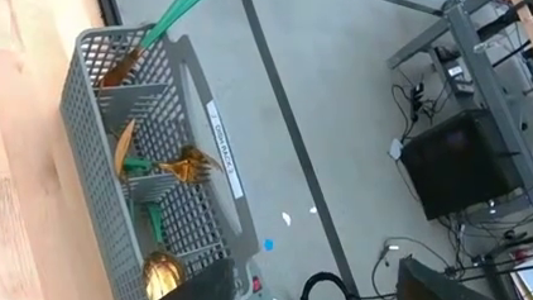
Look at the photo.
(1) how much to nudge the hand left or right for the green handle at x=187, y=0
Measure in mm.
Solution: 105 mm to the left or so.
(2) To aim at the green handle at x=187, y=0, must I shift up or down in what my camera sees?
Solution: Go up.
